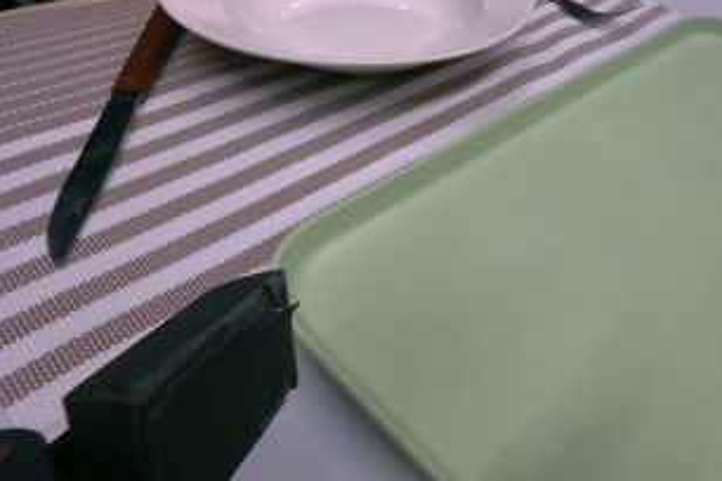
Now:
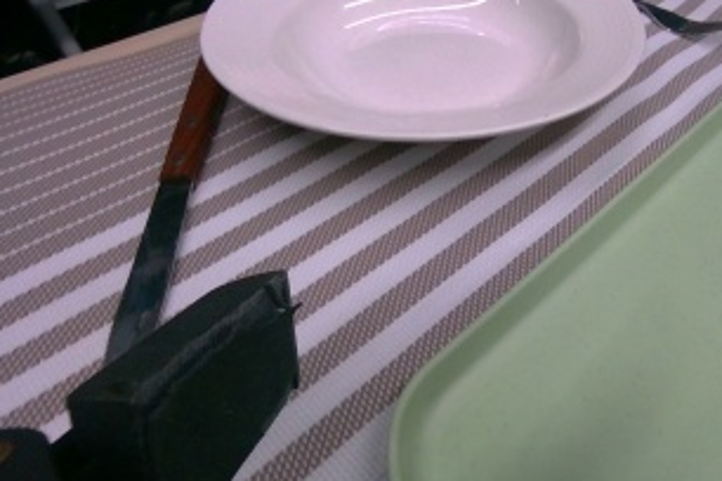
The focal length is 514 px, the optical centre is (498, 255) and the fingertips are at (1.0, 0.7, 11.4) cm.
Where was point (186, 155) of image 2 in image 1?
[136, 75]
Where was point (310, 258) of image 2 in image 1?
[235, 156]
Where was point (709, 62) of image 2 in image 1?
[600, 43]
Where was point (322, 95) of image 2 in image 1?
[258, 34]
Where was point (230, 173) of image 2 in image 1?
[175, 94]
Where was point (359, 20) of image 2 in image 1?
out of view
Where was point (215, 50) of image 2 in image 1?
out of view
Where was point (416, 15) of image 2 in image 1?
out of view
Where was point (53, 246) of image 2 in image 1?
[13, 135]
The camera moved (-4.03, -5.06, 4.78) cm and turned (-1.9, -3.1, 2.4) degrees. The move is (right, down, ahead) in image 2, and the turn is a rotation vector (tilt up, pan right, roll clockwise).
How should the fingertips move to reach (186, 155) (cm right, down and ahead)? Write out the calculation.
In image 1: (136, 75)
Lens distortion: small
With the camera's turn undone = (136, 75) rotated by (1.9, 3.1, -2.4) degrees = (165, 77)
Shift in y = 77 - 155 = -78 px
Pixels from centre = 77 - 255 = -178 px
Depth = (focal length * move down - pixels from centre * move ahead) / shift = (514 * (-5.06) - (-178) * 4.78) / (-78) = (-2600.84 - (-850.84)) / (-78) = -1750 / (-78) = 22.4 cm
Right of the camera = (x - centre x) * depth / focal length = (186 - 498) * 22.4 / 514 = -13.6 cm
Down from the camera = (y - centre y) * depth / focal length = (155 - 255) * 22.4 / 514 = -4.4 cm
Offset = (right, down, depth) - fingertips = (-13.6, -4.4, 22.4) - (1.0, 0.7, 11.4) = (-14.6, -5.1, 11.0) cm
Would the fingertips close on that exact spot? no
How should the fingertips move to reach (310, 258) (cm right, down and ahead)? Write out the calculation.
In image 1: (235, 156)
Lens distortion: small
With the camera's turn undone = (235, 156) rotated by (1.9, 3.1, -2.4) degrees = (263, 151)
Shift in y = 151 - 258 = -107 px
Pixels from centre = 151 - 255 = -104 px
Depth = (focal length * move down - pixels from centre * move ahead) / shift = (514 * (-5.06) - (-104) * 4.78) / (-107) = (-2600.84 - (-497.12)) / (-107) = -2103.72 / (-107) = 19.7 cm
Right of the camera = (x - centre x) * depth / focal length = (310 - 498) * 19.7 / 514 = -7.2 cm
Down from the camera = (y - centre y) * depth / focal length = (258 - 255) * 19.7 / 514 = 0.1 cm
Offset = (right, down, depth) - fingertips = (-7.2, 0.1, 19.7) - (1.0, 0.7, 11.4) = (-8.2, -0.6, 8.3) cm
Would the fingertips close on that exact spot? no
